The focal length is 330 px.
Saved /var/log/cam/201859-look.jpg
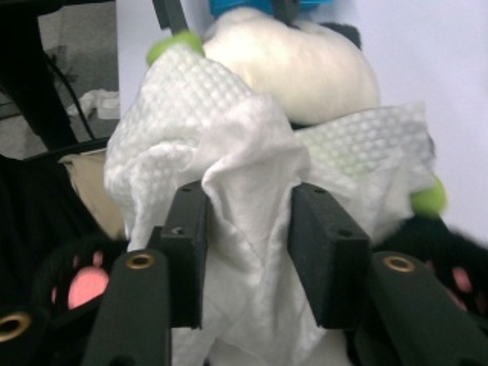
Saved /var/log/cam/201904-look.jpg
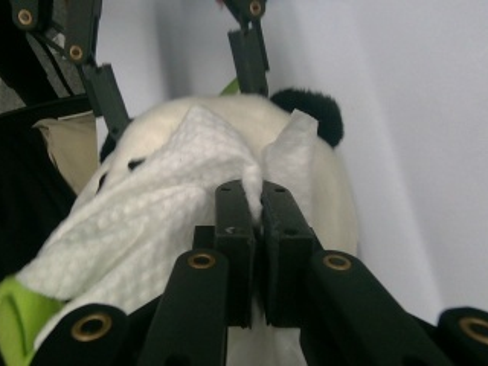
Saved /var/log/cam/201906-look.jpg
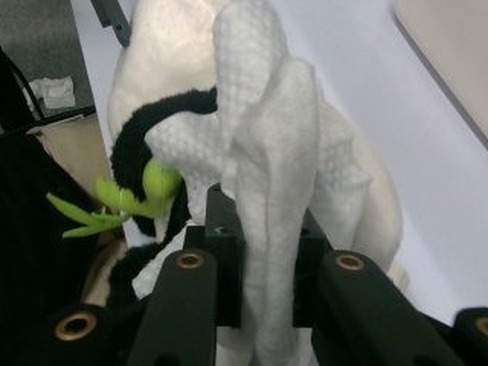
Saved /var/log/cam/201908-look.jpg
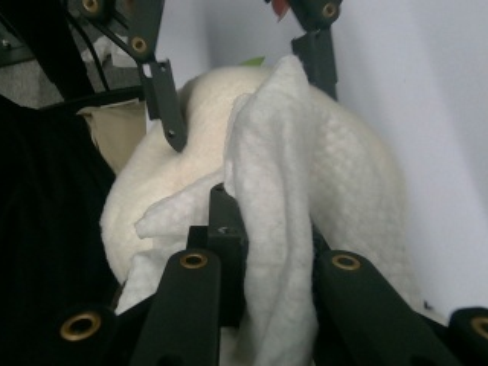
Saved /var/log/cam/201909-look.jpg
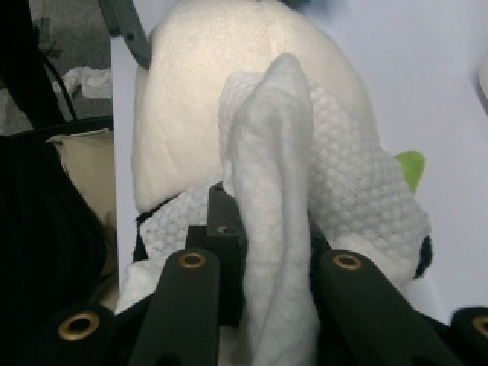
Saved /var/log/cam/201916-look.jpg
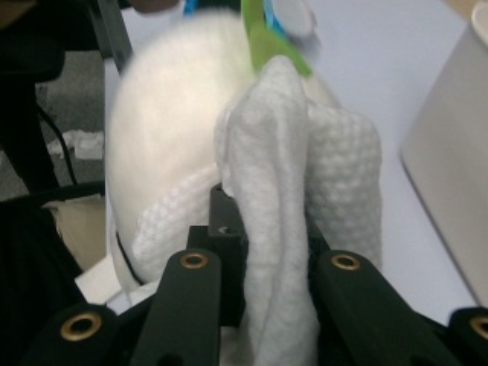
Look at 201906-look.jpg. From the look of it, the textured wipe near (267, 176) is 7.5 centimetres from the camera.
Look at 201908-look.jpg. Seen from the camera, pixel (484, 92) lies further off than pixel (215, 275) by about 16.9 centimetres.
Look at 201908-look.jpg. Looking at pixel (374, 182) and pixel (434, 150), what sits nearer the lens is pixel (374, 182).
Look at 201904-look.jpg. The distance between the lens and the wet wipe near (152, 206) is 9.6 centimetres.
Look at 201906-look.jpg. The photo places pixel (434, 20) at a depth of 28.6 centimetres.
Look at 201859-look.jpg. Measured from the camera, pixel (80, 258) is 10.8 centimetres away.
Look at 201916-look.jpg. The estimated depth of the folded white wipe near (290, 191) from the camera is 8.0 centimetres.
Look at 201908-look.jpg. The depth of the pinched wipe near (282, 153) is 8.5 centimetres.
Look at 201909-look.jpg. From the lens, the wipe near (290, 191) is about 8.1 centimetres away.
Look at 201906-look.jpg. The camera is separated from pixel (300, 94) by 7.0 centimetres.
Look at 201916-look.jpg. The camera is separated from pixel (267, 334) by 7.0 centimetres.
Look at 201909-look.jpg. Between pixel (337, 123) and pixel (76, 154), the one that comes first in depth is pixel (337, 123).
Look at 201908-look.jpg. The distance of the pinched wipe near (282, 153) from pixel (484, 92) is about 22.0 centimetres.
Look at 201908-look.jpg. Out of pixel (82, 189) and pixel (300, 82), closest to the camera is pixel (300, 82).
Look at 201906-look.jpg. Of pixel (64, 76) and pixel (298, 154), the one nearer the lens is pixel (298, 154).
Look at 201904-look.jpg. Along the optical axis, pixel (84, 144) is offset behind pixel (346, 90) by 10.2 centimetres.
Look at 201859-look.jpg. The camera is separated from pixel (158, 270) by 6.3 centimetres.
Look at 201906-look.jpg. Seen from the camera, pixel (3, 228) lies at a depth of 31.0 centimetres.
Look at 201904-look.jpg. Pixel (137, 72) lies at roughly 26.1 centimetres from the camera.
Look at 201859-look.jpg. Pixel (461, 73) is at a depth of 28.0 centimetres.
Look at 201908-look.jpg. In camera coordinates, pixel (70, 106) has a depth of 49.2 centimetres.
